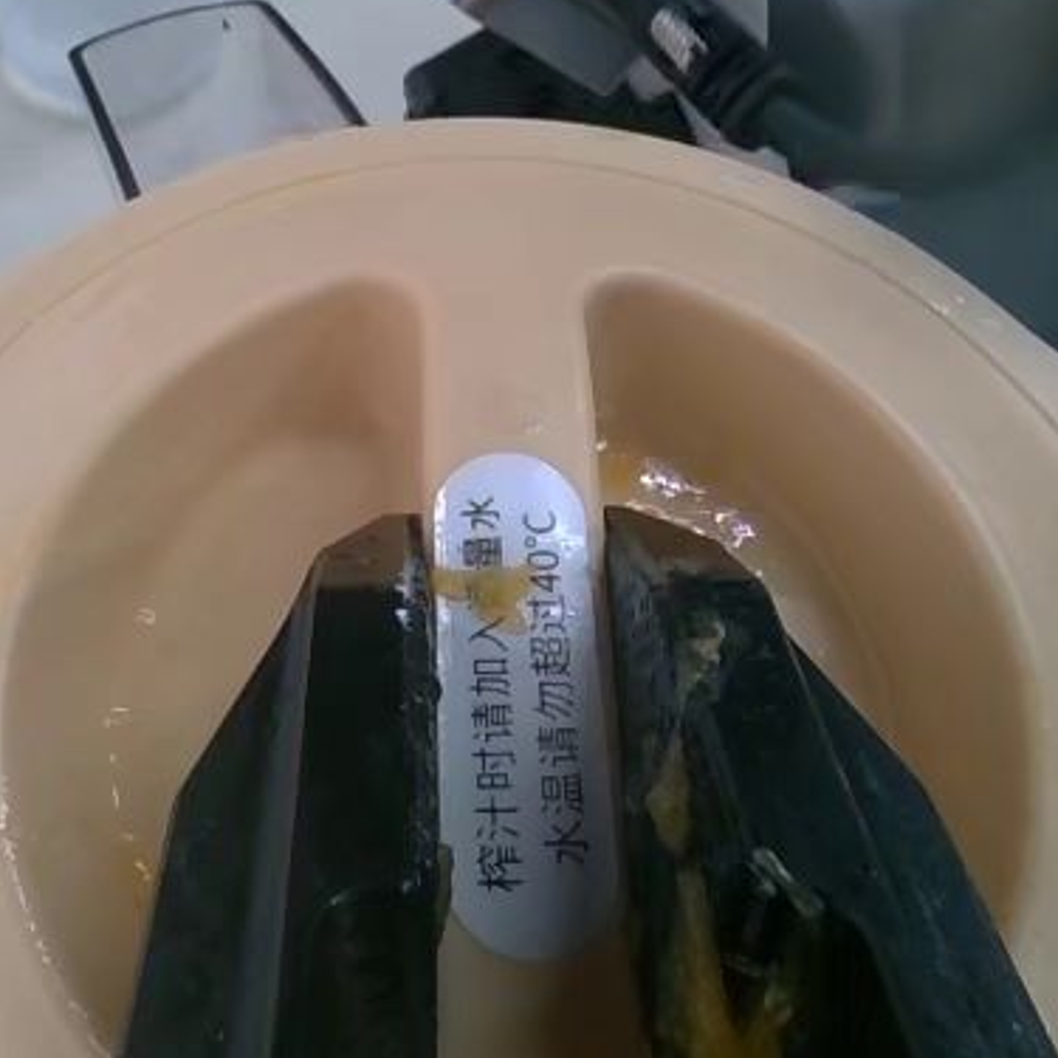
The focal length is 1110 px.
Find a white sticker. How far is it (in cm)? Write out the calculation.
Location: (526, 760)
Edges: (504, 454), (536, 958)
Size in the image = sqrt((536 - 504)^2 + (958 - 454)^2) = 505 px
Physical size ≈ 4.1 cm
Depth = focal length * physical size / size in the image = 1110 * 4.1 / 505 = 9.0 cm
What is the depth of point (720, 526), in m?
0.119
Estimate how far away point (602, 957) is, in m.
0.078
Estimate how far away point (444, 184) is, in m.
0.120
